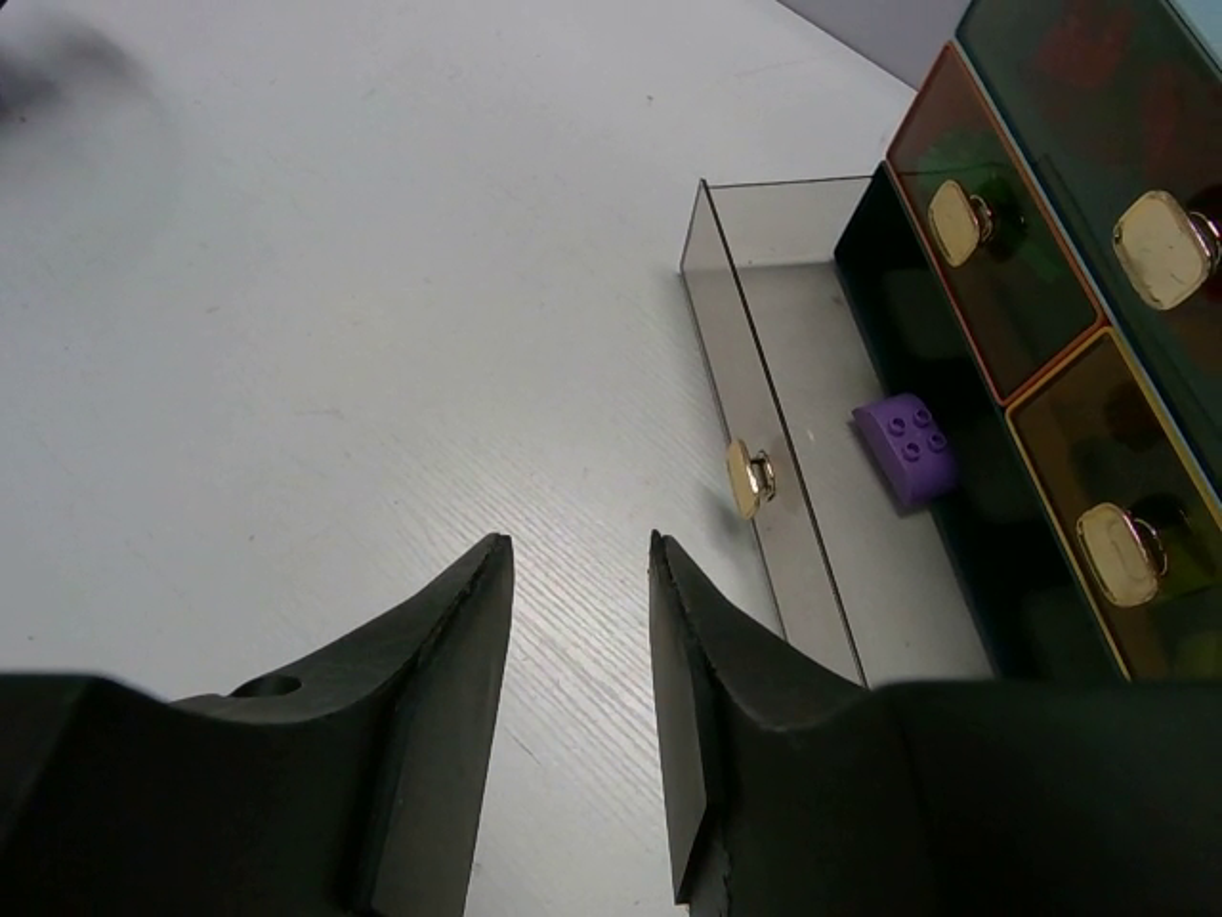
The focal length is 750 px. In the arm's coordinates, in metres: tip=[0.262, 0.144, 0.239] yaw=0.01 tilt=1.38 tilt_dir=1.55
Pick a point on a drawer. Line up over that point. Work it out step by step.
Drawer: at (800, 316)
Where the gripper would land: (544, 730)
Offset right in the picture ~ 0.148 m
Offset up in the picture ~ 0.248 m
Picture right, in the arm's axes = (cos(yaw), sin(yaw)) = (cos(0.01), sin(0.01)) = (1.000, 0.010)
Picture up, in the arm's axes = (-sin(yaw), cos(yaw)) = (-0.010, 1.000)
Move = offset right * picture right + offset up * picture up = 0.148 * (1.000, 0.010) + 0.248 * (-0.010, 1.000) = (0.146, 0.249) m
New position = tip + move = (0.262, 0.144) + (0.146, 0.249) = (0.408, 0.393) m
Distance to move = sqrt(0.146**2 + 0.249**2) = 0.289 m
Lined up to begin with (within 0.02 m)? 0.289 >= 0.02, so no
